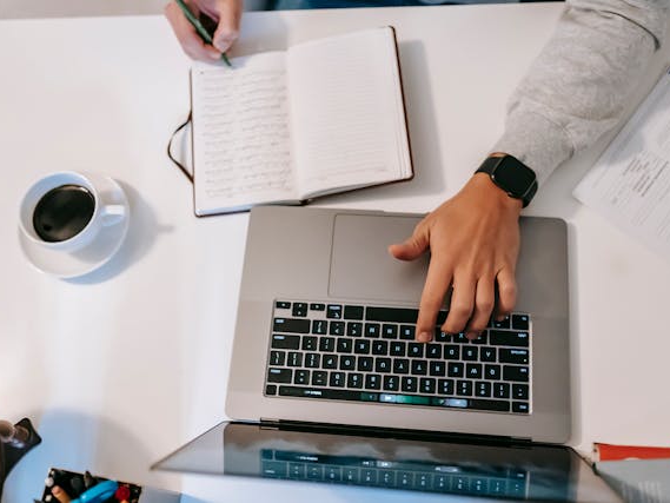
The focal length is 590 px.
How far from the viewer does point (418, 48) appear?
0.78 metres

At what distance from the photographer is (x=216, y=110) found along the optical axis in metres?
0.77

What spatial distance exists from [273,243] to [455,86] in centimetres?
31

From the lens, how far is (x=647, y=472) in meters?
0.57

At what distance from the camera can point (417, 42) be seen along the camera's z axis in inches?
31.0

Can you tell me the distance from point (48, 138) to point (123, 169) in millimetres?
122

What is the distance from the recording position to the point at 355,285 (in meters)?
0.68

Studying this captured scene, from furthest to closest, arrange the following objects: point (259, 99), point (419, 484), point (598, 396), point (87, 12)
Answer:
point (87, 12), point (259, 99), point (598, 396), point (419, 484)

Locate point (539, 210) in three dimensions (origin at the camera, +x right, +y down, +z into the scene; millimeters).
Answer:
(242, -49, 706)

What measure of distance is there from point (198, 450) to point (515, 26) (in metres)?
0.64

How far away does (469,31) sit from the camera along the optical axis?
0.78 meters

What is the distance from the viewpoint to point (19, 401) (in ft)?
2.31

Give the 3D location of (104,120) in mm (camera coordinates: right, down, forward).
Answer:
(-315, -178, 807)

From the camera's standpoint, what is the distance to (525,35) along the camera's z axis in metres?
0.77

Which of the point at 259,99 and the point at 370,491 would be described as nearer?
the point at 370,491

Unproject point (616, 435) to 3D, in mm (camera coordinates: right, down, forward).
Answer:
(294, 192, 625)

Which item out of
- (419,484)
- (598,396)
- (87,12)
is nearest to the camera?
(419,484)

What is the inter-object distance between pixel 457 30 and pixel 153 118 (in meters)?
0.42

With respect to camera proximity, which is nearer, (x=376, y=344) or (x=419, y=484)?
(x=419, y=484)

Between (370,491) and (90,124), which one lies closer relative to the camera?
(370,491)

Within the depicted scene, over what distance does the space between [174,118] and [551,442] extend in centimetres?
61

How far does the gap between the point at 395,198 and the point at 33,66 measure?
0.55 meters

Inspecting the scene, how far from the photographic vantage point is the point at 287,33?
2.67 feet
